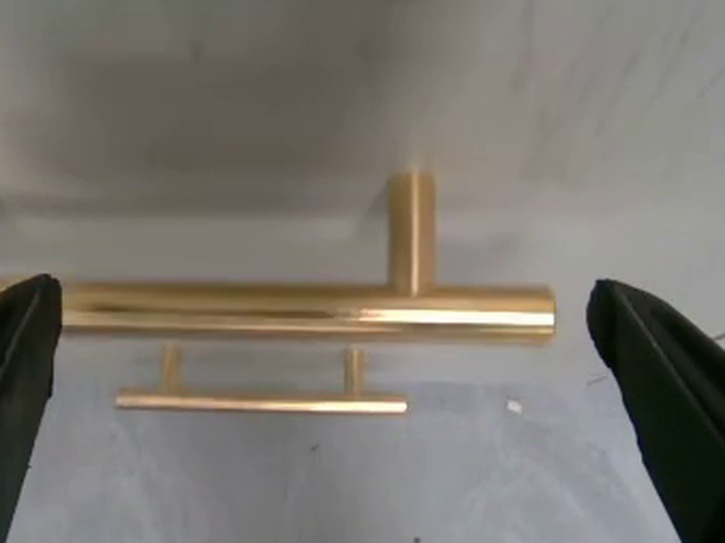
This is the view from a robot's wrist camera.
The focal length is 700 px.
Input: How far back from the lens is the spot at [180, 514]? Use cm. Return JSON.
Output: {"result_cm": 51.0}
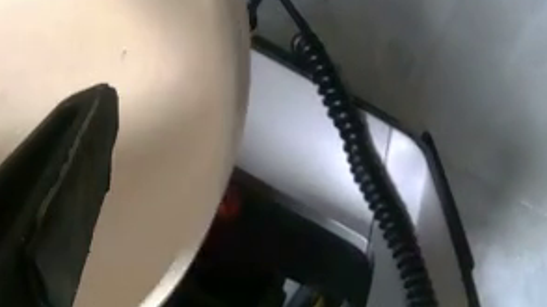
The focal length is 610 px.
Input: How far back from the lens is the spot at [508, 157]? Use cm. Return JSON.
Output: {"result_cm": 65.7}
